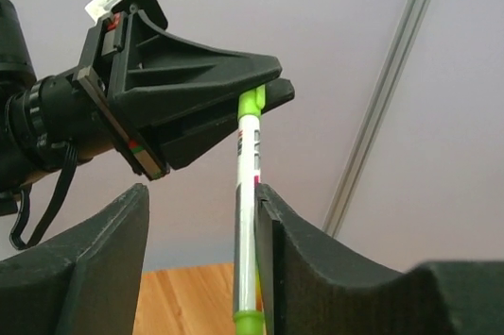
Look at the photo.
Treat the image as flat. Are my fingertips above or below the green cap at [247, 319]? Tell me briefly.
In the image, the fingertips are above the green cap at [247, 319].
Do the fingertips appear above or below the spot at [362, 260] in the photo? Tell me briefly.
In the photo, the fingertips are above the spot at [362, 260].
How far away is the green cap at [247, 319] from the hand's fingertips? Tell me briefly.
4.6 cm.
